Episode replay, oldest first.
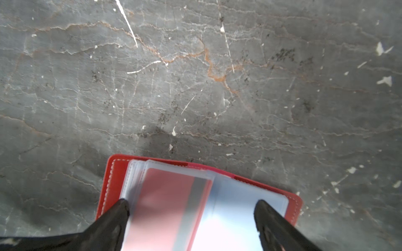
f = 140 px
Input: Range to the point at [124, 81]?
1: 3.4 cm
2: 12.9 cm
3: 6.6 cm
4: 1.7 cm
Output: 2: 12.9 cm
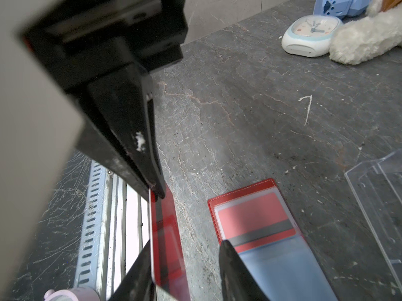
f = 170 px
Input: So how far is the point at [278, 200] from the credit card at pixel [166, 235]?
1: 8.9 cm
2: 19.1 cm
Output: 2: 19.1 cm
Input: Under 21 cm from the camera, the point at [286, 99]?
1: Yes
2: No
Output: 2: No
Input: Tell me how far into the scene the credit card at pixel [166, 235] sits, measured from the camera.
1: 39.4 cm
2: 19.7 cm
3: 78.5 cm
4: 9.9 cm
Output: 4: 9.9 cm
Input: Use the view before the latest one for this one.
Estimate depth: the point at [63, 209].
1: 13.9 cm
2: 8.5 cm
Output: 1: 13.9 cm
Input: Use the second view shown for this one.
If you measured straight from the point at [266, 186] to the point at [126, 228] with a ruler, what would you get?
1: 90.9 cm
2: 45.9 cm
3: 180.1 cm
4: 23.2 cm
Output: 4: 23.2 cm
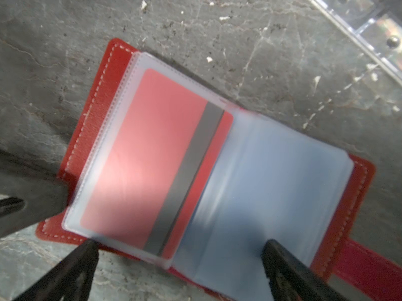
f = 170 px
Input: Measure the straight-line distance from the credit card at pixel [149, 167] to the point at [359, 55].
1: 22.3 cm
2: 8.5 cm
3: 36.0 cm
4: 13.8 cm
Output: 4: 13.8 cm
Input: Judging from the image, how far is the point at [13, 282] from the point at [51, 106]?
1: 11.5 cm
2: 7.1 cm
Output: 1: 11.5 cm
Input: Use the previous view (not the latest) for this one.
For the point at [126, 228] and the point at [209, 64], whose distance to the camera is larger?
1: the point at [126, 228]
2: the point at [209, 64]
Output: 2: the point at [209, 64]
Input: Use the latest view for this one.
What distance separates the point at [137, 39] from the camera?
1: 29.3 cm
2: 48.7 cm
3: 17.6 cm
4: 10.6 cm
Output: 4: 10.6 cm
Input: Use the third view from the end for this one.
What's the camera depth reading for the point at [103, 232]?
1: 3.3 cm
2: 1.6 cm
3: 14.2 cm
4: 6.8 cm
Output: 4: 6.8 cm
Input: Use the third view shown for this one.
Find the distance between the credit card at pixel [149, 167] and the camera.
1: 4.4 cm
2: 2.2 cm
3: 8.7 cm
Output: 3: 8.7 cm
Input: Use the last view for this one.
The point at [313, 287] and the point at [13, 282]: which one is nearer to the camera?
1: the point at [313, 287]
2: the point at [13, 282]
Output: 1: the point at [313, 287]
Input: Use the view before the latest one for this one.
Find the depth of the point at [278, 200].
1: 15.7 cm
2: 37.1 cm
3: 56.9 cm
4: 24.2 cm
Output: 4: 24.2 cm
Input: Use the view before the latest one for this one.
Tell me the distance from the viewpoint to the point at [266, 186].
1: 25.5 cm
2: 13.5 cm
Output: 1: 25.5 cm
